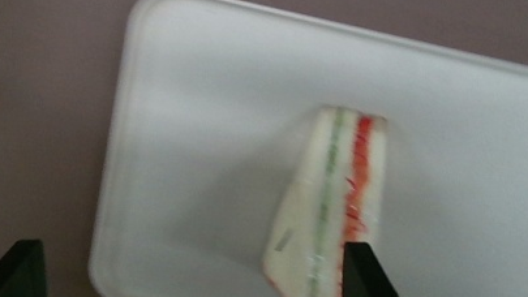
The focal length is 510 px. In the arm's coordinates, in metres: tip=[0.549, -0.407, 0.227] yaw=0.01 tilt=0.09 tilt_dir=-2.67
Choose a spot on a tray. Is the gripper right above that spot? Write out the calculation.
Tray: at (207, 106)
Going straight down, the gripper lands at: (240, 97)
Offset right in the picture ~ -0.024 m
Offset up in the picture ~ -0.007 m
Picture right, in the arm's axes = (cos(yaw), sin(yaw)) = (cos(0.01), sin(0.01)) = (1.000, 0.010)
Picture up, in the arm's axes = (-sin(yaw), cos(yaw)) = (-0.010, 1.000)
Move = offset right * picture right + offset up * picture up = -0.024 * (1.000, 0.010) + (-0.007) * (-0.010, 1.000) = (-0.024, -0.007) m
Target = tip + move = (0.549, -0.407) + (-0.024, -0.007) = (0.525, -0.414) m
Length of the move = sqrt((-0.024)**2 + (-0.007)**2) = 0.025 m
Lined up (within 0.02 m)? 0.025 >= 0.02, so no
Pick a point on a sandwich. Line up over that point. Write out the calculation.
Sandwich: at (330, 203)
Going straight down, the gripper lands at: (240, 97)
Offset right in the picture ~ 0.064 m
Offset up in the picture ~ -0.069 m
Picture right, in the arm's axes = (cos(yaw), sin(yaw)) = (cos(0.01), sin(0.01)) = (1.000, 0.010)
Picture up, in the arm's axes = (-sin(yaw), cos(yaw)) = (-0.010, 1.000)
Move = offset right * picture right + offset up * picture up = 0.064 * (1.000, 0.010) + (-0.069) * (-0.010, 1.000) = (0.065, -0.068) m
Target = tip + move = (0.549, -0.407) + (0.065, -0.068) = (0.614, -0.475) m
Length of the move = sqrt(0.065**2 + (-0.068)**2) = 0.094 m
Already lined up (within 0.02 m)? 0.094 >= 0.02, so no
